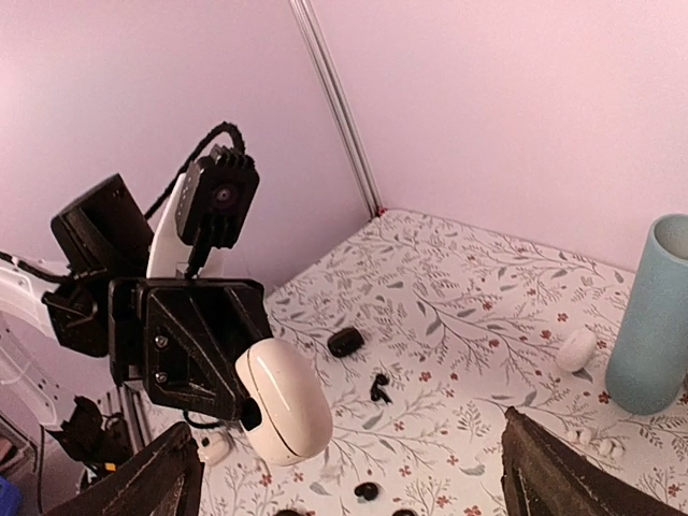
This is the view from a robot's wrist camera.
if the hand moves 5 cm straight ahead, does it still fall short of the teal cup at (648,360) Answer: yes
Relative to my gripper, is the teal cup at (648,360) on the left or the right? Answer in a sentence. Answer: Measured against the claw, the teal cup at (648,360) lies right.
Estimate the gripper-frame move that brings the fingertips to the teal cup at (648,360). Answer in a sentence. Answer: The gripper should go 28.4 cm to the right, 10.9 cm down and 12.3 cm forward.
